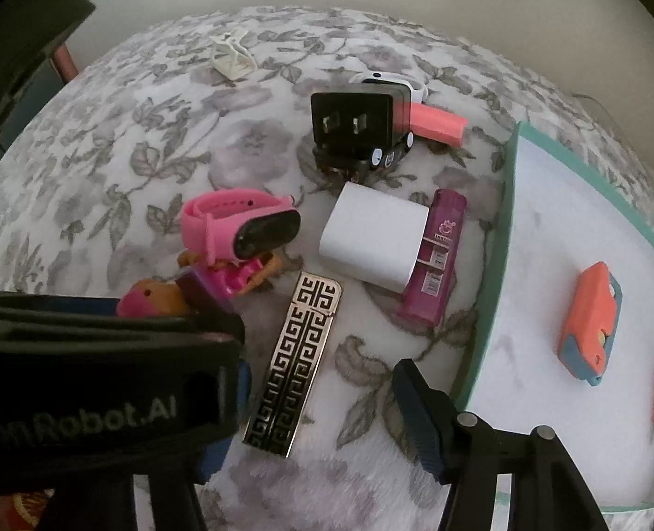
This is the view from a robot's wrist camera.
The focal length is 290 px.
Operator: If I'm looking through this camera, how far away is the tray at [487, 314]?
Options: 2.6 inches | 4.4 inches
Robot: 4.4 inches
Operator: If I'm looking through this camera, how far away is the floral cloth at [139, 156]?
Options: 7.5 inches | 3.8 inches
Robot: 7.5 inches
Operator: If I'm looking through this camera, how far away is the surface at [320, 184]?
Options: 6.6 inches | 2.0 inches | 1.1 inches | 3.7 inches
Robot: 6.6 inches
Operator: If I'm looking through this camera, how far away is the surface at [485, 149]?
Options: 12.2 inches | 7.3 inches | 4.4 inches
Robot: 7.3 inches
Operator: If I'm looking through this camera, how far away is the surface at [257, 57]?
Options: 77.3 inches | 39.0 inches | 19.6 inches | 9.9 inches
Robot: 9.9 inches
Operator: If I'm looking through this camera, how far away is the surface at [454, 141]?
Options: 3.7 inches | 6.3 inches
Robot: 6.3 inches
